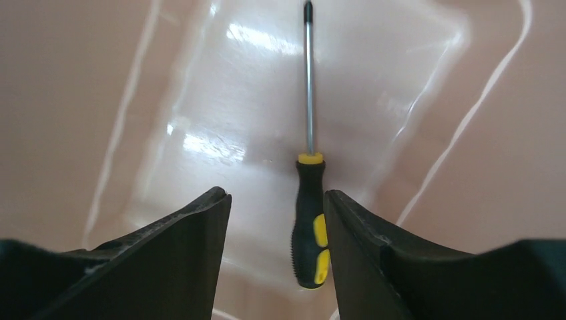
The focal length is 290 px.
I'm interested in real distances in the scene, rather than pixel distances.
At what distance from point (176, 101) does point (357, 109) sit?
0.12 m

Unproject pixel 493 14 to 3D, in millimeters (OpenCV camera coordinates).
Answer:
(119, -81, 159)

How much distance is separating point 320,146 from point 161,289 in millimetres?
151

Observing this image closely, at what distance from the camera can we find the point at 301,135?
20.1cm

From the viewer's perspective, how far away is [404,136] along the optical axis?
19.8cm

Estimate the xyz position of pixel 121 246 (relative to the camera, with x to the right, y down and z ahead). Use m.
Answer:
(-0.041, 0.022, 0.073)

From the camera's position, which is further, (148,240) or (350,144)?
(350,144)

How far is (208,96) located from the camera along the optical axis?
0.640ft

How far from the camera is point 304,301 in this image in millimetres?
241

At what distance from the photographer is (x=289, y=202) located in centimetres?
21.7

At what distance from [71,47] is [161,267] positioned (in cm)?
12.1

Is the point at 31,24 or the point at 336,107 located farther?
the point at 336,107

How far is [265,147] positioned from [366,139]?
71mm

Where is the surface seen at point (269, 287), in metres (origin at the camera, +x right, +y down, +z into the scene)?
(-0.009, 0.107, 0.238)

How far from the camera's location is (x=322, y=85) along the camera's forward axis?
0.19 metres

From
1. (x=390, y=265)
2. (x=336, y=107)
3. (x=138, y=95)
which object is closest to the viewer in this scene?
(x=390, y=265)

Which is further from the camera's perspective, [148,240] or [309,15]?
[309,15]

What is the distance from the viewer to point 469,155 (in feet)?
0.52

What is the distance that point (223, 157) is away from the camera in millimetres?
208

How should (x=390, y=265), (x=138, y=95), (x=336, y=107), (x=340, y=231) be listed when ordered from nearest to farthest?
(x=390, y=265)
(x=340, y=231)
(x=138, y=95)
(x=336, y=107)

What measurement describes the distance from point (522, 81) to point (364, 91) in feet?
0.27

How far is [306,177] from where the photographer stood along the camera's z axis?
200mm

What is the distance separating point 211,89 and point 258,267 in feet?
0.48
